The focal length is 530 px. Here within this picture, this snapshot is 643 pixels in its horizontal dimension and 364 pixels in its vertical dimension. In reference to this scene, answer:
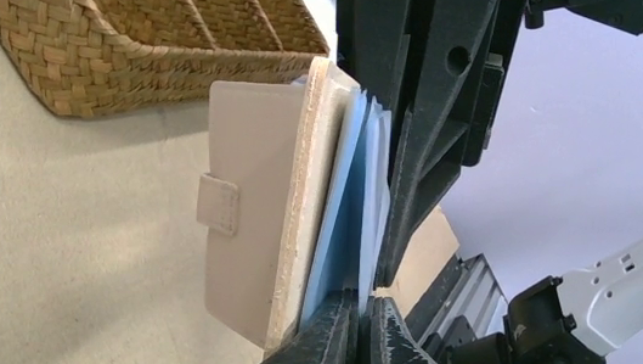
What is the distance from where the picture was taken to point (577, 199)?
695 millimetres

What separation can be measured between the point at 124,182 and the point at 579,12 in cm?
26.3

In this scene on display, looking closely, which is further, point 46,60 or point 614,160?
point 614,160

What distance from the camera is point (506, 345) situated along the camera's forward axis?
46.9 centimetres

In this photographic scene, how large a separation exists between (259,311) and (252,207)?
0.027 meters

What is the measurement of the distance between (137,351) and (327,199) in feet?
0.619

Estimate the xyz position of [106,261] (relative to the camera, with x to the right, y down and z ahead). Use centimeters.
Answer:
(-10.9, 4.1, 28.1)

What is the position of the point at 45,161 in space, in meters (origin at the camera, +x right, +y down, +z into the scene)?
(-0.137, -0.010, 0.283)

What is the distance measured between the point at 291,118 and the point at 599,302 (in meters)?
0.379

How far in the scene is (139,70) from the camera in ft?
0.959

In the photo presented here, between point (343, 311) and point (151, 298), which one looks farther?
point (151, 298)

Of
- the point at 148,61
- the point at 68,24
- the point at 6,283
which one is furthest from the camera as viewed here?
the point at 148,61

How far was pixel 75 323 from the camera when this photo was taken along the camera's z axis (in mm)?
253

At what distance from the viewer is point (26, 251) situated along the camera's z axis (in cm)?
25.2

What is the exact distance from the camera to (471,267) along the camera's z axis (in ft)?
2.420

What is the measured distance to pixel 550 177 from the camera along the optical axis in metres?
0.707

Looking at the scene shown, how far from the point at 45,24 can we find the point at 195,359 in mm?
185

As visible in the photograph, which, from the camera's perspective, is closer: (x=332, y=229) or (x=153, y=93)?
(x=332, y=229)

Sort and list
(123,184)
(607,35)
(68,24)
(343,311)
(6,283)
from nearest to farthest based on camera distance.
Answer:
(343,311), (6,283), (68,24), (123,184), (607,35)

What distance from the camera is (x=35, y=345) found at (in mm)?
235

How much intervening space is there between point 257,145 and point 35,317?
0.542 feet

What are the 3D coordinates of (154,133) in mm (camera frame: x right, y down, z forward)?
(-104, -30, 353)

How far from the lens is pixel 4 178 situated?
10.29 inches
